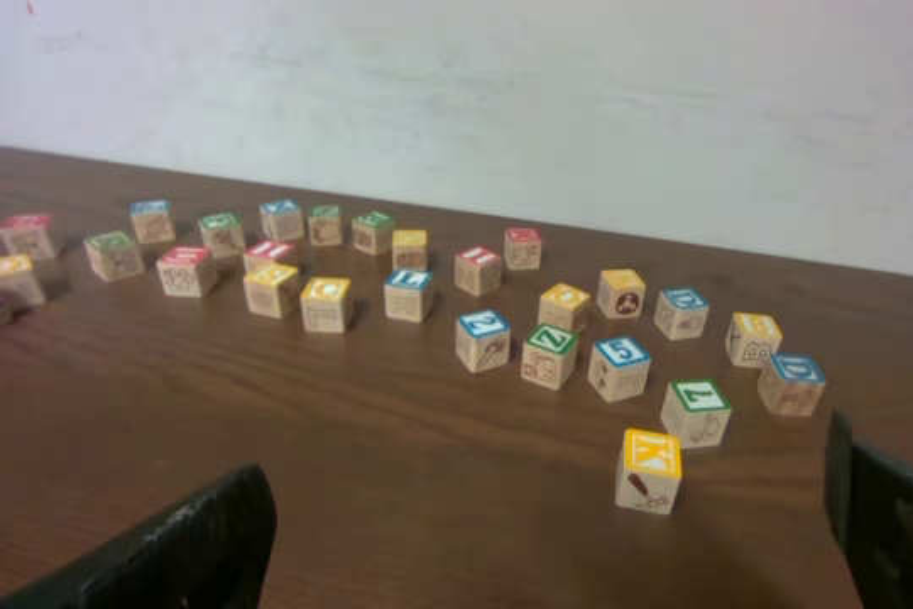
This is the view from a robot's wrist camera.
### To reach the plain yellow-faced cube seen at (753, 339), does the yellow block seen at (408, 237) need to go left or right, judging by the image?
Right.

### In screen terms, is the yellow block seen at (408, 237) up or down from the plain yellow-faced cube seen at (753, 339)?
Up.

